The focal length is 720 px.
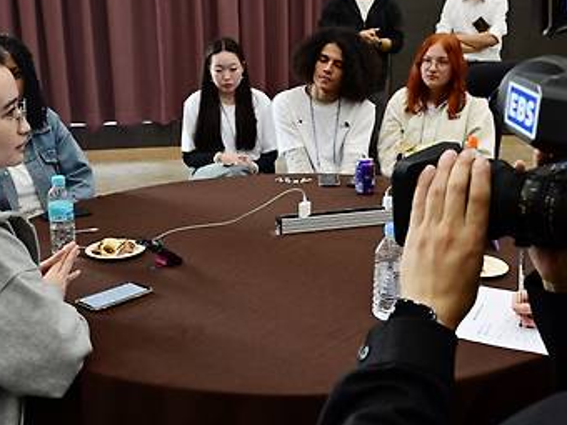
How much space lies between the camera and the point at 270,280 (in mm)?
1607

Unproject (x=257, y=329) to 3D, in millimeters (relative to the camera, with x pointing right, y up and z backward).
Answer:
(-49, -221, -1374)

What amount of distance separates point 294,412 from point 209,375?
16cm

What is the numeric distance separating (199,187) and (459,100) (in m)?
1.23

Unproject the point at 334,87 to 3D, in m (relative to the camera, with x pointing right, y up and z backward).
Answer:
(0.22, 0.54, -3.13)

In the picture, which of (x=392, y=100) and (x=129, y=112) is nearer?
(x=392, y=100)

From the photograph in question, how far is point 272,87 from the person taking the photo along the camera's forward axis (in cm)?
540

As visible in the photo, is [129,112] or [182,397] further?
[129,112]

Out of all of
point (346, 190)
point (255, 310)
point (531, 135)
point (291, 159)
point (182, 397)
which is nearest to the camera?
point (531, 135)

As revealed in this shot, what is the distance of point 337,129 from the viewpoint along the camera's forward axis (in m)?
3.17

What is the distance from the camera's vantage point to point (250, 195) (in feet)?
7.57

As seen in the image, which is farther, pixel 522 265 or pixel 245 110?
pixel 245 110

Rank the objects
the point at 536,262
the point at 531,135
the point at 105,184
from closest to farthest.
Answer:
1. the point at 531,135
2. the point at 536,262
3. the point at 105,184

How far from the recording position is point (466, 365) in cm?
124

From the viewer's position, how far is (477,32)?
4.62 m

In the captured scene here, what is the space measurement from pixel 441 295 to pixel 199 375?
617 millimetres

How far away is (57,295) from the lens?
4.22 feet

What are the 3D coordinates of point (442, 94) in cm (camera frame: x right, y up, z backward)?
(67, 50, -303)

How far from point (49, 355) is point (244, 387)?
0.33 meters

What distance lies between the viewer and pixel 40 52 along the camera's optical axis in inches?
199

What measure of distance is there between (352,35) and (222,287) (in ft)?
6.06

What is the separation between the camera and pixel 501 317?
141 cm

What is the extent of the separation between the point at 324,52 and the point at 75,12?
8.58 feet
